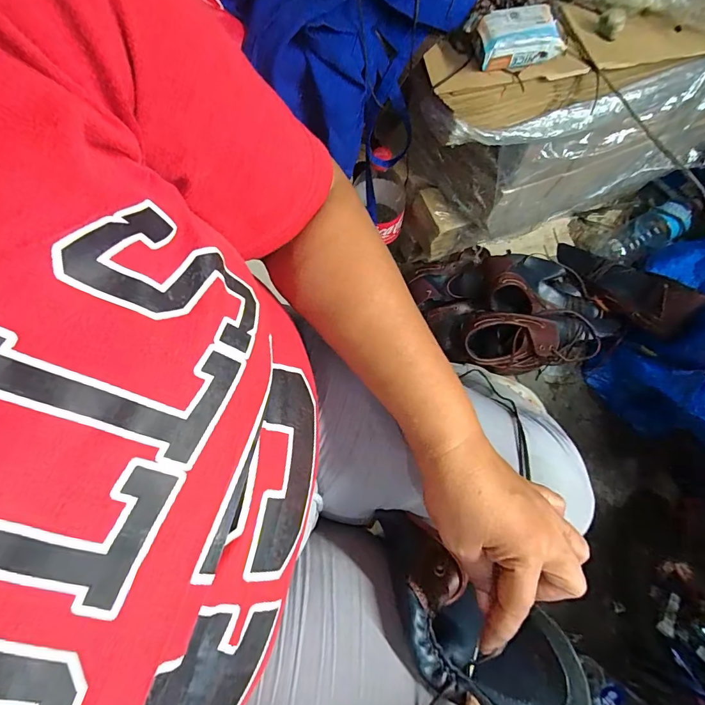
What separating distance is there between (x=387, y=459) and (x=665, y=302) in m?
0.62

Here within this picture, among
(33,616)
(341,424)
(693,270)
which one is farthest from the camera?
(693,270)

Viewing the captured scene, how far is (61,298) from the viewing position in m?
0.13

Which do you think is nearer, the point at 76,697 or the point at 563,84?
the point at 76,697

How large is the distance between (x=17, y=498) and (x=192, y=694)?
132mm

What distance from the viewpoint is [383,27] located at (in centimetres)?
38.7

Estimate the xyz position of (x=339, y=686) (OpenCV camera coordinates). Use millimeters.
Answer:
(-9, 211, 279)

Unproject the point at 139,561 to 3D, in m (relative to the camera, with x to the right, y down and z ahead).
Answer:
(-0.072, 0.069, 0.142)

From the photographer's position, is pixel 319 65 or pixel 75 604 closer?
pixel 75 604

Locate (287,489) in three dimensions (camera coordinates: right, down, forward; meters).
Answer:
(-0.036, 0.074, 0.231)

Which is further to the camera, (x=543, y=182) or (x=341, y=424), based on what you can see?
(x=543, y=182)

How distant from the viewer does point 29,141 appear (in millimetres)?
104

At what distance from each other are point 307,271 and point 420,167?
46.8 cm

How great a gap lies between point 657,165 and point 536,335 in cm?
30.0

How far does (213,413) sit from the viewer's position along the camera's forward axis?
0.16 m

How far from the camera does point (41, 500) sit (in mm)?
126

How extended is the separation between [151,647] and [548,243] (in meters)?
0.91

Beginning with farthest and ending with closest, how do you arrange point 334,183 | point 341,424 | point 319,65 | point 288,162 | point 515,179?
1. point 515,179
2. point 319,65
3. point 341,424
4. point 334,183
5. point 288,162

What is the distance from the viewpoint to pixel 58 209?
114 mm

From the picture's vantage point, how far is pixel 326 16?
35.9 cm

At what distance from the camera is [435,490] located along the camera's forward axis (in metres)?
0.27

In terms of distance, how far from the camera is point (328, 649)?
28.7cm

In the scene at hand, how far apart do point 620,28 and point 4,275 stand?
1.887ft
